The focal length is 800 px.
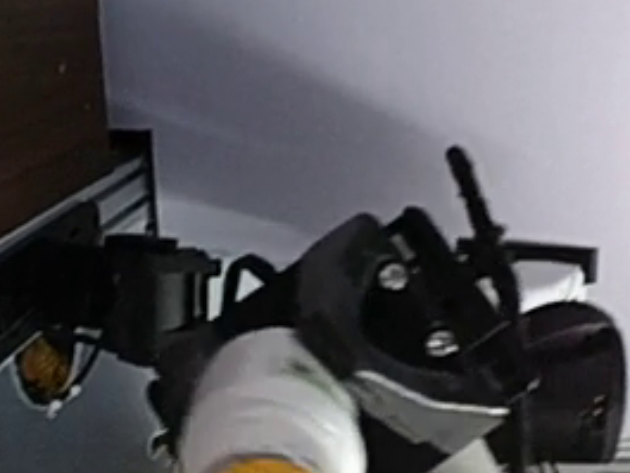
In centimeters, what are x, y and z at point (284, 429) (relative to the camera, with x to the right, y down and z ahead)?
(-0.4, 2.7, 10.9)

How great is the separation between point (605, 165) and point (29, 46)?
19.29 inches

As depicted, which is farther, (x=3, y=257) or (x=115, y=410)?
(x=115, y=410)

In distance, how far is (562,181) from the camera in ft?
2.25

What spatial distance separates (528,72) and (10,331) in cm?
46.8

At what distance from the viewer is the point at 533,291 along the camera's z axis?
18.95 inches

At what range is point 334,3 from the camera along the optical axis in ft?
2.23

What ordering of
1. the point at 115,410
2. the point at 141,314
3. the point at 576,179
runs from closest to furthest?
1. the point at 141,314
2. the point at 576,179
3. the point at 115,410

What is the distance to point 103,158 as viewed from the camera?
692 millimetres

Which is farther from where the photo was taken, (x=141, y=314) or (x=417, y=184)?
(x=417, y=184)

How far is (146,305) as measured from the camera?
0.52m

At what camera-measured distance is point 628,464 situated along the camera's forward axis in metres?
0.74

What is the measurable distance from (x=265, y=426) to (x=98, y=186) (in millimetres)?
604

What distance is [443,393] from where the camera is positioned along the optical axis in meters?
0.17

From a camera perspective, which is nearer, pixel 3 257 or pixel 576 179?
pixel 3 257

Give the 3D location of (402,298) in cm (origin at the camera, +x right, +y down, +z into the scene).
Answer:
(2.2, 1.6, 20.3)

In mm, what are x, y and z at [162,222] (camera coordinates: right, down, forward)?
(-151, -13, 789)

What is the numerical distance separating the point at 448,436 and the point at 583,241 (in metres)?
0.56

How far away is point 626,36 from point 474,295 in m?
0.50

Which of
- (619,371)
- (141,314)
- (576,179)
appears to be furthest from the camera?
(576,179)

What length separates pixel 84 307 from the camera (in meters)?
0.56

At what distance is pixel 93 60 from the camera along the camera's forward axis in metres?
0.66

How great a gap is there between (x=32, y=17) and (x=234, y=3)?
201 millimetres
